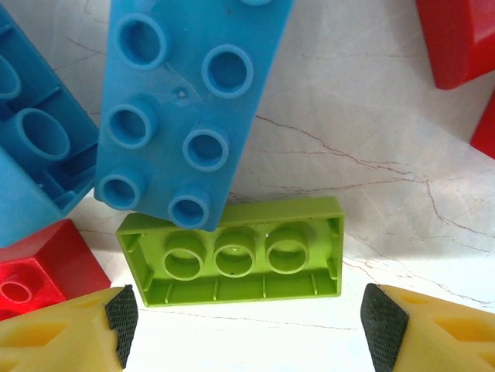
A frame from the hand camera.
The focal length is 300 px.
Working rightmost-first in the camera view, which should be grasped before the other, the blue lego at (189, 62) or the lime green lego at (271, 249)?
the lime green lego
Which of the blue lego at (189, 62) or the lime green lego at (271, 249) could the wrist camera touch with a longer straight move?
the lime green lego
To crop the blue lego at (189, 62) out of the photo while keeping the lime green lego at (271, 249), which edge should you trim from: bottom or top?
top
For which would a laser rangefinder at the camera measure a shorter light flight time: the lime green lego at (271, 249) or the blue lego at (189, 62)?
the blue lego
